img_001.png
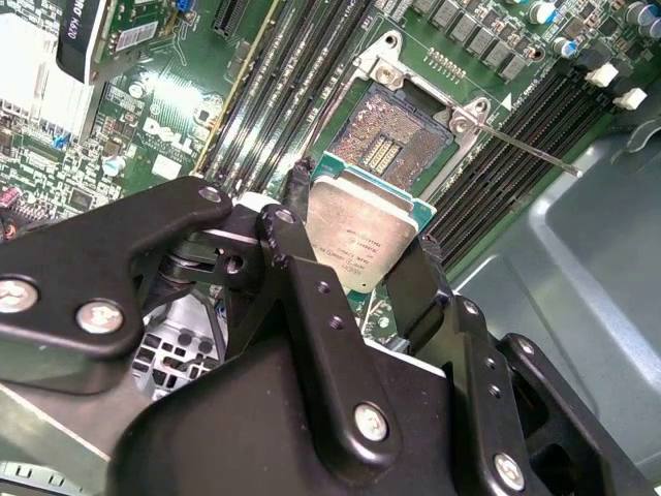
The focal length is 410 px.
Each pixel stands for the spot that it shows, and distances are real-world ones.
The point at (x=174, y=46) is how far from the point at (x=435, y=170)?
~14.4cm
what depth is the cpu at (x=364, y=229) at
~14.6cm
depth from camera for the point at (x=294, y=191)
~14.2cm
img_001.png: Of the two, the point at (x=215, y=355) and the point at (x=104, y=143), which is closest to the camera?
the point at (x=104, y=143)
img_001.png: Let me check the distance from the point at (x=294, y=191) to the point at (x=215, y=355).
~21.5cm
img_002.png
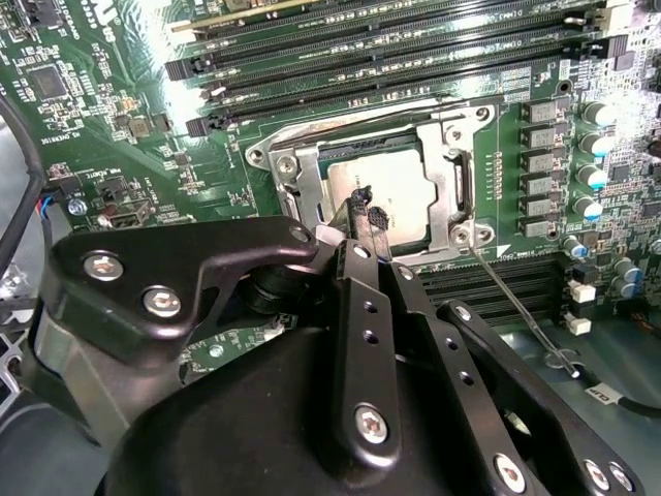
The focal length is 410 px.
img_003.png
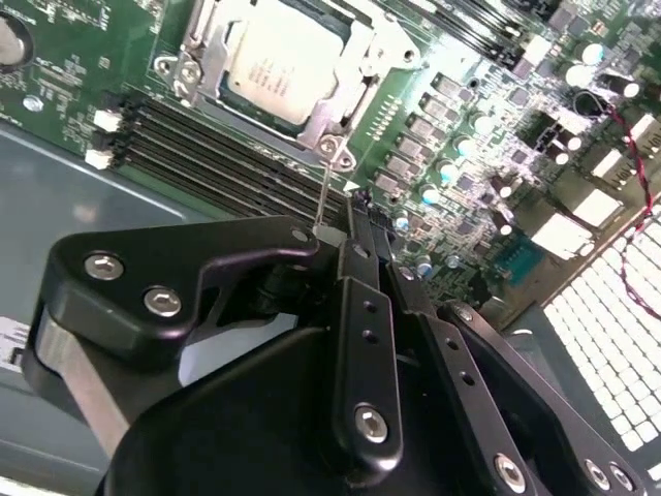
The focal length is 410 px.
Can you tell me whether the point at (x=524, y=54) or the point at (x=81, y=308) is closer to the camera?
the point at (x=81, y=308)
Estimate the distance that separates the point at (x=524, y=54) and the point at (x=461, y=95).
~3.2cm
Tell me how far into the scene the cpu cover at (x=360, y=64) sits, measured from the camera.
~17.7cm
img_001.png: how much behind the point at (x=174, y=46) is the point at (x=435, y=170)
~3.4cm
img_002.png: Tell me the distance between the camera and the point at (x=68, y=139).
~17.1cm
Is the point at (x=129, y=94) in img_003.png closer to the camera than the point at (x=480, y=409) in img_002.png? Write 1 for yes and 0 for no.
0
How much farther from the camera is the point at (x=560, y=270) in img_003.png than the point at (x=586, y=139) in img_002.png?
3.5cm
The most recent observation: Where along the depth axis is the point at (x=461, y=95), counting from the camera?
~18.5cm
